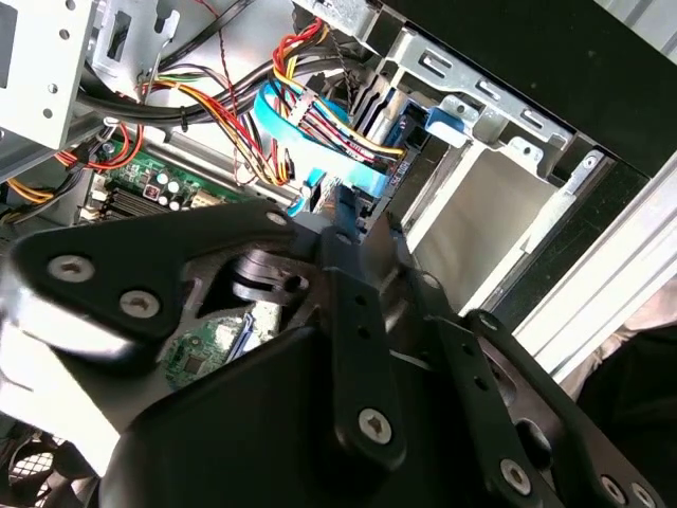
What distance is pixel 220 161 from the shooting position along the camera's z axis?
331mm

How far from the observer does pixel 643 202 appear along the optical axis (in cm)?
37.3

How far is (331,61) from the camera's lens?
238 millimetres

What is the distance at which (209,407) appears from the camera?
0.063 metres

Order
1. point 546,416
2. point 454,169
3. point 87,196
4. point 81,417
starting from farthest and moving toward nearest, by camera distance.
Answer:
point 87,196 → point 454,169 → point 546,416 → point 81,417

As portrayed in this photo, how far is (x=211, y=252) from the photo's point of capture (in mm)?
88

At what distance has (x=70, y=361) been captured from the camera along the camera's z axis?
2.53 inches

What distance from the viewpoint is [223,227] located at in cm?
9.6

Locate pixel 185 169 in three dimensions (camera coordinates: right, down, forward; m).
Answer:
(-0.118, -0.064, 0.326)

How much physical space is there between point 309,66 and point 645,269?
1.257 ft

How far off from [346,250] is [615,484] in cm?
7.7

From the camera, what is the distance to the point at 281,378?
0.075 m

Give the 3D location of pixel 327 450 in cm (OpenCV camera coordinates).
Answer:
(-0.1, 3.0, 6.2)

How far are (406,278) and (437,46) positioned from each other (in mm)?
85

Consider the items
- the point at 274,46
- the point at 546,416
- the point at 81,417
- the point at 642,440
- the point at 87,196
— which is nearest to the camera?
the point at 81,417

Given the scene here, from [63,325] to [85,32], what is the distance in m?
0.131

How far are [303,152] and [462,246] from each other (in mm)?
152

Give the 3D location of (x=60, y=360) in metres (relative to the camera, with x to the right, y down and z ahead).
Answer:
(-0.042, 0.017, 0.063)

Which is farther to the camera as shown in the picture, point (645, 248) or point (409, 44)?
point (645, 248)

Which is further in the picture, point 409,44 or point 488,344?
point 409,44

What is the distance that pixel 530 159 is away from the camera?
181mm

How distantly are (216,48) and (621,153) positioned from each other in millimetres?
257
